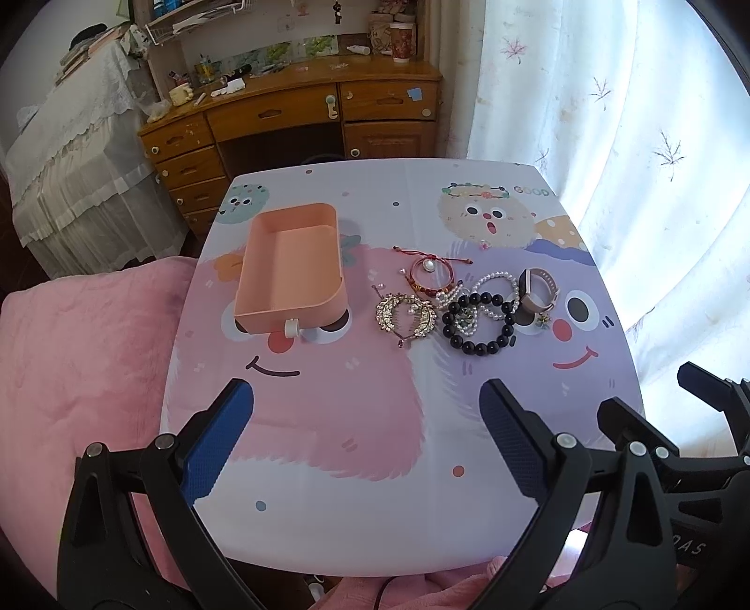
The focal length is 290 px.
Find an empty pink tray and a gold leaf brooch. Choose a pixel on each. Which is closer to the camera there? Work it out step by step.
Empty pink tray: at (291, 272), depth: about 39.3 cm
Gold leaf brooch: at (406, 317), depth: about 35.0 cm
Depths: 35.0 < 39.3
Closer: gold leaf brooch
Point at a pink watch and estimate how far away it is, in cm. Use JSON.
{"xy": [539, 291], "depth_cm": 35.8}
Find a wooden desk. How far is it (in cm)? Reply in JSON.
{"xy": [291, 113], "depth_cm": 84.2}
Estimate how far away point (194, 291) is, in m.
0.39
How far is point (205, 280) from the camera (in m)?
0.40
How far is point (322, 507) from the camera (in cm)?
23.5
